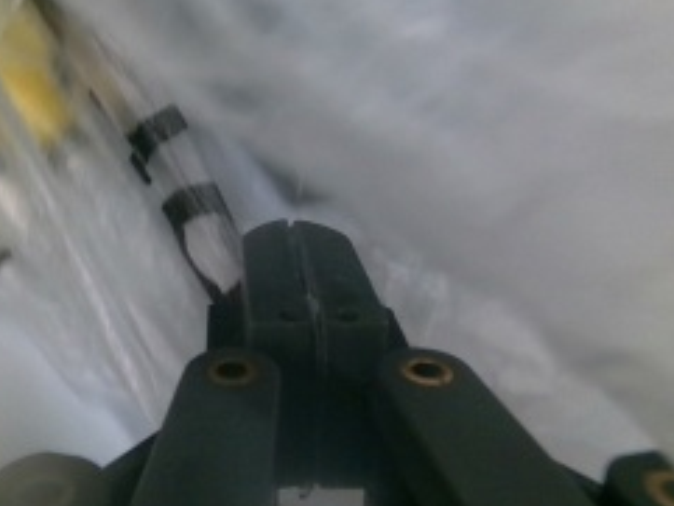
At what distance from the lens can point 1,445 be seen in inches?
3.97

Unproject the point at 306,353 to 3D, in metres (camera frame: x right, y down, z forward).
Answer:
(-0.004, 0.013, 0.079)

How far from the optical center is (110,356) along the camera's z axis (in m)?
0.12

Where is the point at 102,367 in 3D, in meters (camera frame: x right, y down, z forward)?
(-0.047, 0.023, 0.117)

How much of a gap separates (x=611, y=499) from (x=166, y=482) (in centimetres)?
4.2

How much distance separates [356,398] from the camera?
0.08 meters

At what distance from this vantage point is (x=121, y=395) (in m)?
0.12

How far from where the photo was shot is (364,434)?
0.08 metres

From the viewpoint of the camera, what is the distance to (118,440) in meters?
0.11

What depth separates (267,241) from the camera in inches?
3.98

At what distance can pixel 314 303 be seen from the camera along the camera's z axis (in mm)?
83

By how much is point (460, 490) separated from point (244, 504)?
0.02 m

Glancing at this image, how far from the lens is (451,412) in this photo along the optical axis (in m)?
0.07

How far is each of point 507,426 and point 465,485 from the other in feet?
0.04

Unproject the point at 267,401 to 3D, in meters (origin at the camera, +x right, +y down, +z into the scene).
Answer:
(-0.008, 0.016, 0.066)
